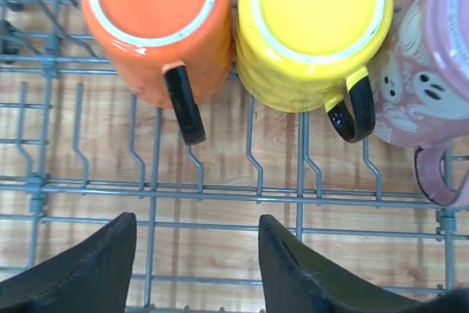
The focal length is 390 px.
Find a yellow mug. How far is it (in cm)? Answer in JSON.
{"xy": [316, 3], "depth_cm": 20.2}
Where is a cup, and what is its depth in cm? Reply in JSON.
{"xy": [451, 69], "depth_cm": 17.2}
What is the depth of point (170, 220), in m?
0.321
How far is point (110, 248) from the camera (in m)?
0.114
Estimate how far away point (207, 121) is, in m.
0.329
